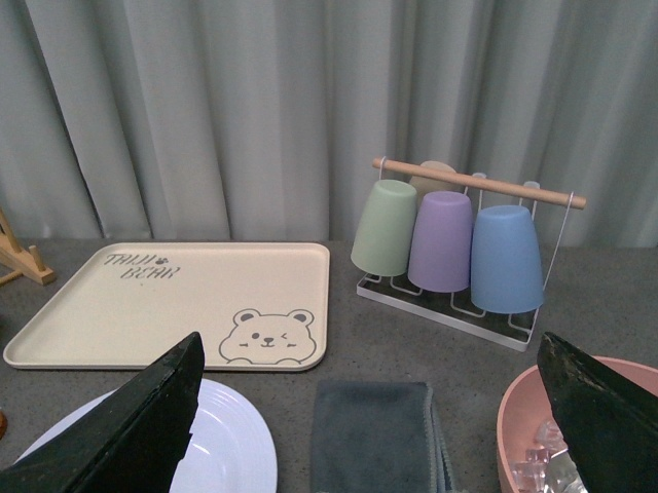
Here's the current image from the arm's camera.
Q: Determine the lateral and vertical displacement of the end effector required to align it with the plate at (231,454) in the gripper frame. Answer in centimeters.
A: left: 9.4 cm, then down: 26.1 cm
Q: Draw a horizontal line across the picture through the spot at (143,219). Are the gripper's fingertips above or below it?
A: below
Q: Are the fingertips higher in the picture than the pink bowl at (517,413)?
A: yes
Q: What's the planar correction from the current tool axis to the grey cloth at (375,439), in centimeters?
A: right: 3.4 cm, then down: 26.4 cm
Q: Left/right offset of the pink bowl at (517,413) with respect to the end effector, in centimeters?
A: right: 14.2 cm
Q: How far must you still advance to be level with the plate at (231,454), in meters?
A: roughly 0.142 m
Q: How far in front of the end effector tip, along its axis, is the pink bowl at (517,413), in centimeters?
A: roughly 14.1 cm
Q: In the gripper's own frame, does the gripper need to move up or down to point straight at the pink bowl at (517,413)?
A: down
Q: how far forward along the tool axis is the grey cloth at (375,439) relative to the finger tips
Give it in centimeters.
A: roughly 16.0 cm
